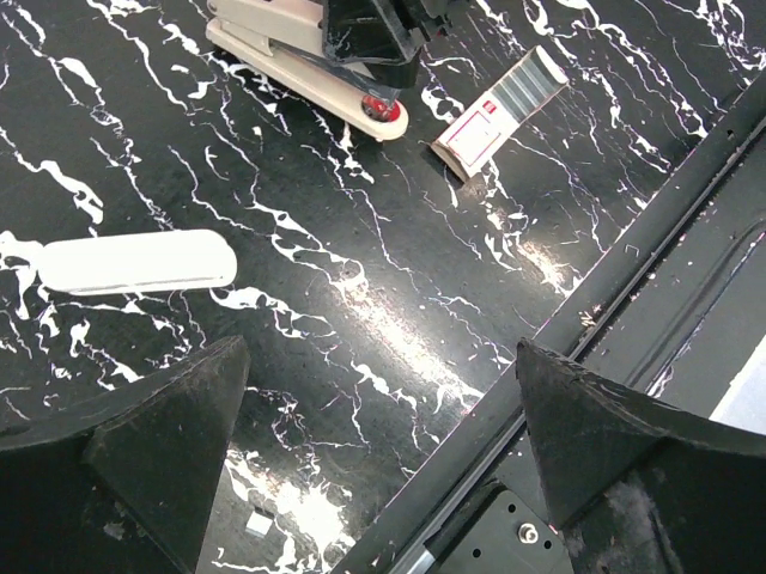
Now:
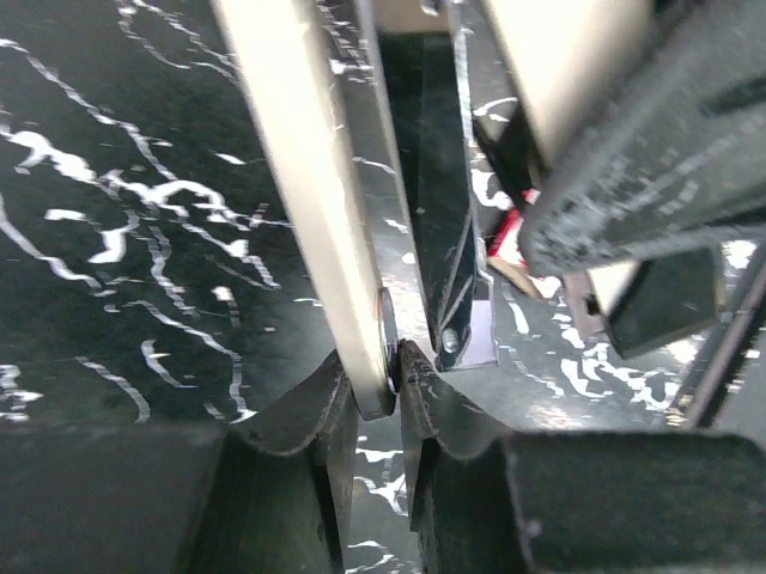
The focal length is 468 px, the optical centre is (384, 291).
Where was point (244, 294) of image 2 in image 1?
[270, 134]
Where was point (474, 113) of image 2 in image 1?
[436, 61]
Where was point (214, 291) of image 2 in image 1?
[252, 128]
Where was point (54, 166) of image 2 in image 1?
[180, 43]
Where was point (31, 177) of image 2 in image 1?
[167, 46]
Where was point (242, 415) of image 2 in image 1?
[253, 205]
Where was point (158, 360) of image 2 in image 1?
[211, 159]
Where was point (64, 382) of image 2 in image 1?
[156, 156]
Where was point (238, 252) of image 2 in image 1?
[271, 110]
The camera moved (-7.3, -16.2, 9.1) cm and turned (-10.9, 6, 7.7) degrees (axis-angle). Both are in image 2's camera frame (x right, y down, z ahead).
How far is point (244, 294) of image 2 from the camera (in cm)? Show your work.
Match in image 1: (270, 134)
Lens distortion: small
Without the rotation = (270, 134) rotated by (10.9, -6, -7.7) degrees = (175, 42)
Disparity in y = 42 - 294 = -252 px
Pixels from centre = 42 - 291 = -249 px
Depth = (focal length · move down - pixels from centre · move ahead) / disparity = (468 · (-16.2) - (-249) · 9.1) / (-252) = (-7581.6 - (-2265.9)) / (-252) = -5315.7 / (-252) = 21.1 cm
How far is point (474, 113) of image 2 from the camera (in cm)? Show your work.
Match in image 1: (436, 61)
Lens distortion: small
Without the rotation = (436, 61) rotated by (10.9, -6, -7.7) degrees = (349, -64)
Disparity in y = -64 - 113 = -177 px
Pixels from centre = -64 - 291 = -355 px
Depth = (focal length · move down - pixels from centre · move ahead) / disparity = (468 · (-16.2) - (-355) · 9.1) / (-177) = (-7581.6 - (-3230.5)) / (-177) = -4351.1 / (-177) = 24.6 cm
